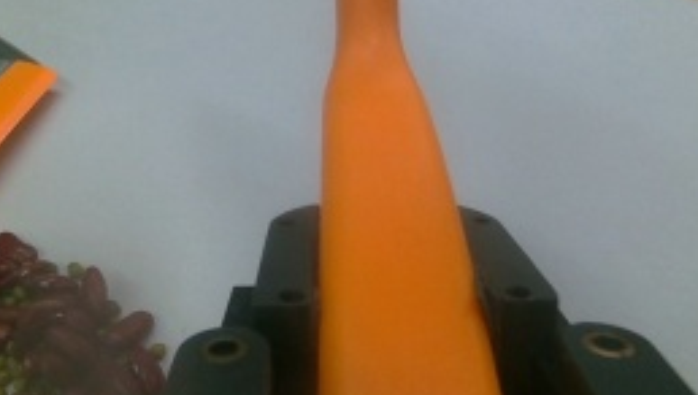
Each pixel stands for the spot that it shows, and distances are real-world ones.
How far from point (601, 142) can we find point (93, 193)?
185mm

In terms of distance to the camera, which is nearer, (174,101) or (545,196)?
(545,196)

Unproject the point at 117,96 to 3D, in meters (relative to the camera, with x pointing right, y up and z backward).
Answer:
(-0.095, 0.042, -0.240)

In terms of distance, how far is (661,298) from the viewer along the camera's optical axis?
0.172 meters

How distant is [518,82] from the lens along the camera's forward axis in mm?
253

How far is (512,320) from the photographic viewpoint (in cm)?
7.7

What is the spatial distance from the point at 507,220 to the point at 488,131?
1.88 inches

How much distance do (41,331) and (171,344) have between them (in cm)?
3.3

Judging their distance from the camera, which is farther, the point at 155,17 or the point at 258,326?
the point at 155,17

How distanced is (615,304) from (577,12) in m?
0.186

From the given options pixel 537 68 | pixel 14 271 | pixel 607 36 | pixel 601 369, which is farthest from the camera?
pixel 607 36

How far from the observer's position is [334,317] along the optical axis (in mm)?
81

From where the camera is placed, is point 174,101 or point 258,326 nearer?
point 258,326

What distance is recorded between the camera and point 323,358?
0.077 meters

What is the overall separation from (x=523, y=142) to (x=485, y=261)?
0.146 m

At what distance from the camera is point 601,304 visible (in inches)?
6.66

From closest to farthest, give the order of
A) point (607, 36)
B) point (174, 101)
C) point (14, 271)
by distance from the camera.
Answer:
1. point (14, 271)
2. point (174, 101)
3. point (607, 36)

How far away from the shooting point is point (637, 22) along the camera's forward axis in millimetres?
296

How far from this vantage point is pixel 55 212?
0.190m

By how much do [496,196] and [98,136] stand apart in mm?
147

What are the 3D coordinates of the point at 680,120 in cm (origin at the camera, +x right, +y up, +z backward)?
(13.0, 3.0, -23.7)

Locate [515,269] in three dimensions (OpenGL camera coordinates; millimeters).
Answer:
(24, -10, -85)

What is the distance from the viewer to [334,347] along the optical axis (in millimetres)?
77
